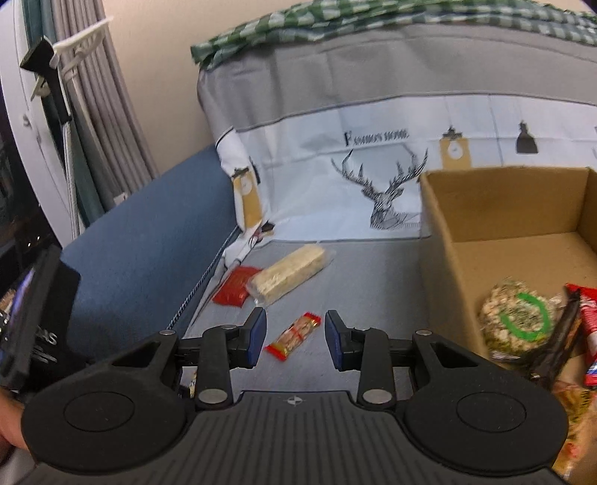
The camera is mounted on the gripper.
Q1. Is the distance from the camera to the spot at pixel <311, 60> smaller than the distance from the camera to the spot at pixel <350, 348>? Write 1 for yes and 0 for no.
A1. 0

Q2. which is deeper the spot at pixel <237, 126> or the spot at pixel <122, 117>
Tell me briefly.
A2. The spot at pixel <122, 117> is further.

Q3. Which is the more faraway one, the spot at pixel <218, 194> or the spot at pixel <146, 143>? Tell me briefly.
A3. The farther one is the spot at pixel <146, 143>.

Q4. camera to the spot at pixel <359, 73> distance pls
(Unit: inches) Tell me briefly.
A4. It's roughly 18.1 inches from the lens.

Q5. Can you measure the spot at pixel <359, 73> to the spot at pixel <350, 348>? (Unit: inches) Tell me briefly.
A5. About 21.3 inches apart.

